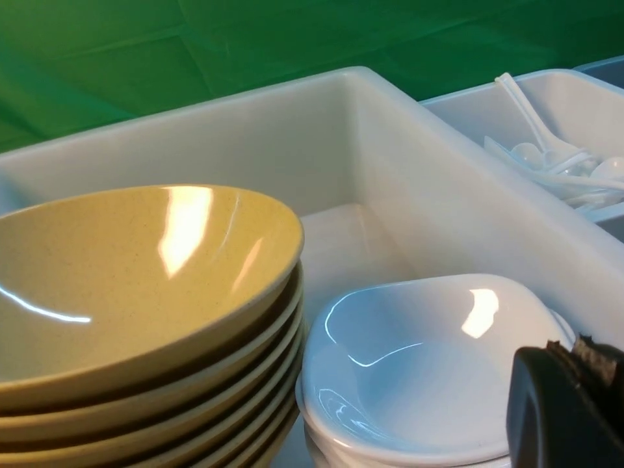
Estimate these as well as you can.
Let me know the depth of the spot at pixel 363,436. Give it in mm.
262 mm.
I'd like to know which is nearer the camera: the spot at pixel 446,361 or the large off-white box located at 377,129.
The spot at pixel 446,361.
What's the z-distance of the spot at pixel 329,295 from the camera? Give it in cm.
53.5 cm.
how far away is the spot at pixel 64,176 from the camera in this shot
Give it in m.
0.592 m.
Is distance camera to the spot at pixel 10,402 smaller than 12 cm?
No.
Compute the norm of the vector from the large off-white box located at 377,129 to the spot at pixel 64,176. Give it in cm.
31.0 cm.
